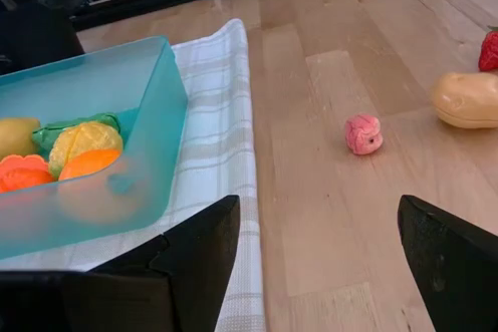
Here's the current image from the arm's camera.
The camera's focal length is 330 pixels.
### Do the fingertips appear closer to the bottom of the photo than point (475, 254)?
No.

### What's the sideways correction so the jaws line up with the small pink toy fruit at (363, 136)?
It's 1.7 in to the right.

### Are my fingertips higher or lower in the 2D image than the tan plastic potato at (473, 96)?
In the 2D image, the fingertips appear lower than the tan plastic potato at (473, 96).

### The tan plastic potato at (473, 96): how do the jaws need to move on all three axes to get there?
That's 4.5 in to the right, 0.7 in up and 5.0 in forward.

